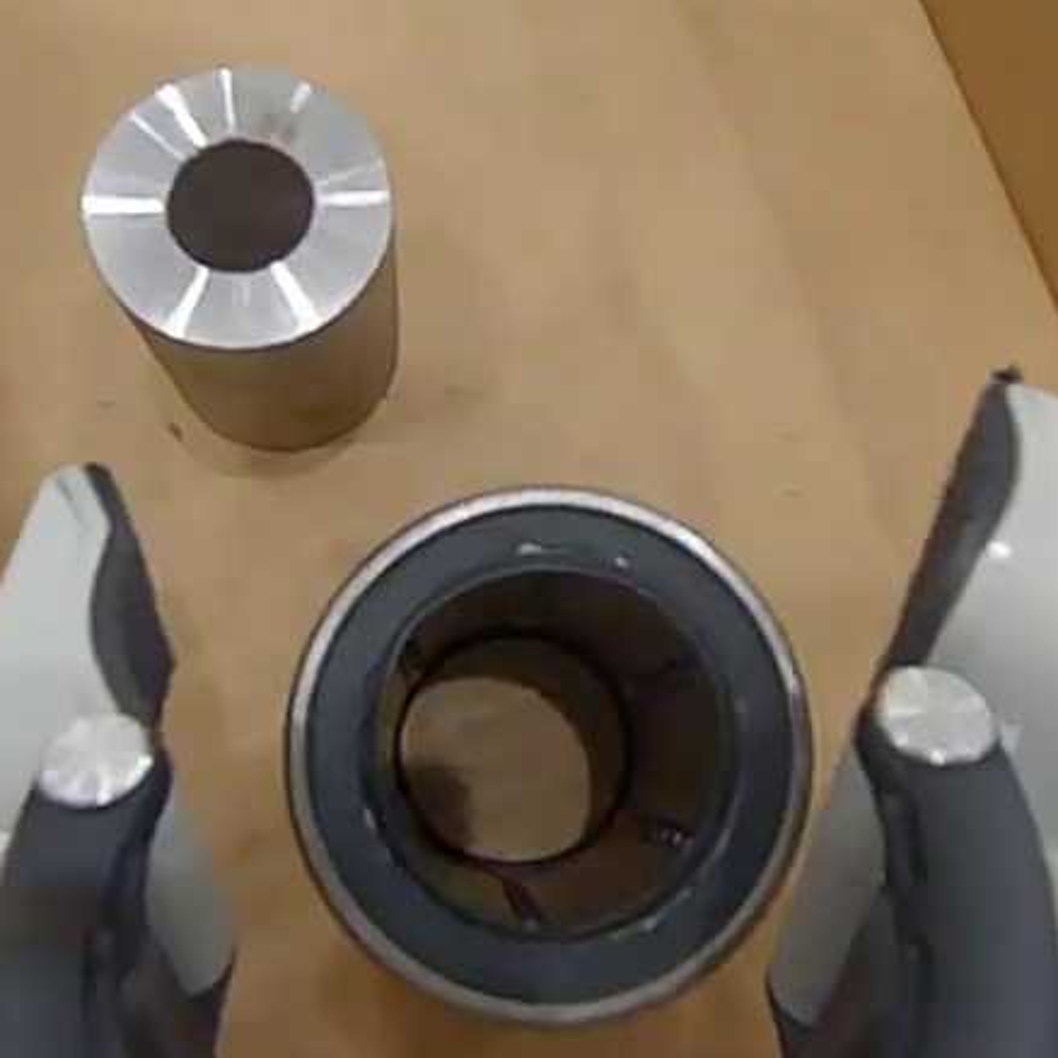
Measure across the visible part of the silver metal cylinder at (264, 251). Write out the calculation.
True size ≈ 3.5 cm
Edges: (144, 335), (384, 169)
Apparent size = sqrt((384 - 144)^2 + (335 - 169)^2) = 292 px
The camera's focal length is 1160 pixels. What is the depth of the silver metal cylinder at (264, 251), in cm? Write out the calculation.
Distance from the camera = focal length * true size / apparent size = 1160 * 3.5 / 292 = 13.9 cm
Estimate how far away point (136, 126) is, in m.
0.143
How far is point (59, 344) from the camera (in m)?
0.184
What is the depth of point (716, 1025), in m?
0.167
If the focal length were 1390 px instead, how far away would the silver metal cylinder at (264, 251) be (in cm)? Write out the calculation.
Distance from the camera = focal length * true size / apparent size = 1390 * 3.5 / 292 = 16.7 cm
